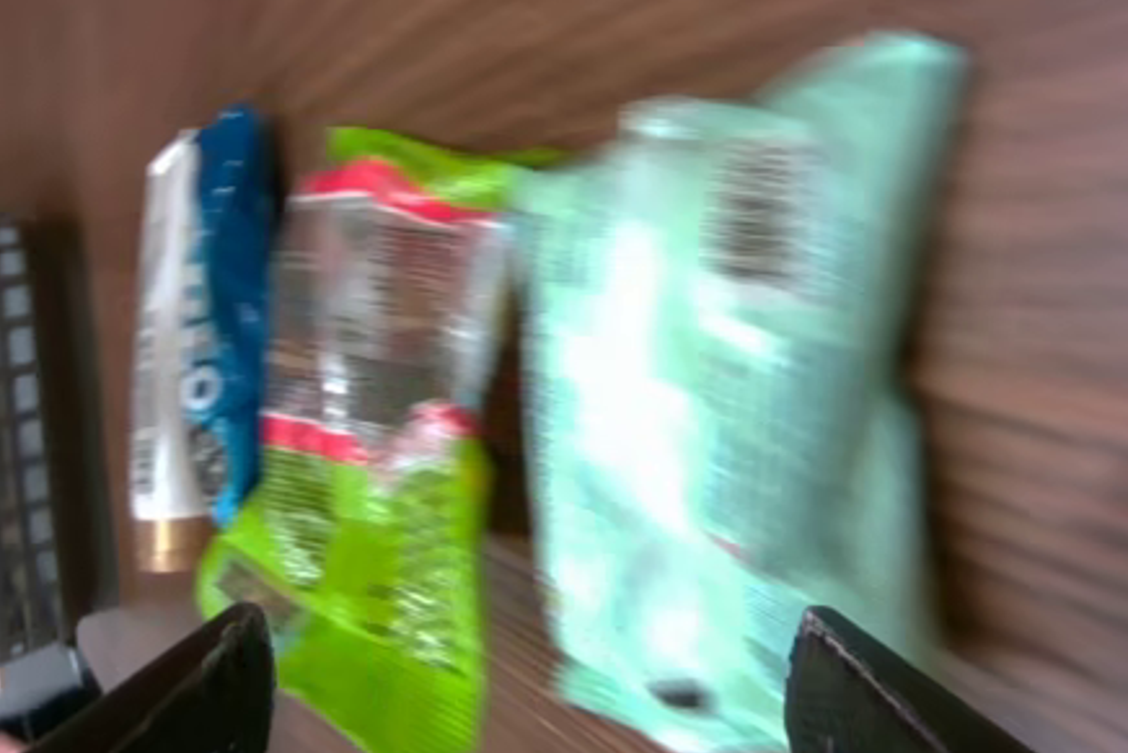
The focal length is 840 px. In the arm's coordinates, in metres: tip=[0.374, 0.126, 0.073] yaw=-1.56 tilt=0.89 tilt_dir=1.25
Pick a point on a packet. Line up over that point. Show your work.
Packet: at (725, 241)
Where the gripper would land: (823, 518)
Gap right in the image ~ -0.017 m
Gap up in the image ~ 0.043 m
Image right, in the arm's axes = (cos(yaw), sin(yaw)) = (cos(-1.56), sin(-1.56)) = (0.011, -1.000)
Image up, in the arm's axes = (-sin(yaw), cos(yaw)) = (1.000, 0.011)
Move = gap right * image right + gap up * image up = -0.017 * (0.011, -1.000) + 0.043 * (1.000, 0.011) = (0.043, 0.017) m
New position = tip + move = (0.374, 0.126) + (0.043, 0.017) = (0.417, 0.143) m
Length of the move = sqrt(0.043**2 + 0.017**2) = 0.046 m
Lined up already (within 0.02 m)? 0.046 >= 0.02, so no
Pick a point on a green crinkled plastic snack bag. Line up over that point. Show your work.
Green crinkled plastic snack bag: at (345, 549)
Where the gripper would land: (823, 518)
Gap right in the image ~ -0.139 m
Gap up in the image ~ -0.050 m
Image right, in the arm's axes = (cos(yaw), sin(yaw)) = (cos(-1.56), sin(-1.56)) = (0.011, -1.000)
Image up, in the arm's axes = (-sin(yaw), cos(yaw)) = (1.000, 0.011)
Move = gap right * image right + gap up * image up = -0.139 * (0.011, -1.000) + (-0.050) * (1.000, 0.011) = (-0.052, 0.138) m
New position = tip + move = (0.374, 0.126) + (-0.052, 0.138) = (0.322, 0.264) m
Length of the move = sqrt((-0.052)**2 + 0.138**2) = 0.147 m
Lined up already (within 0.02 m)? 0.147 >= 0.02, so no
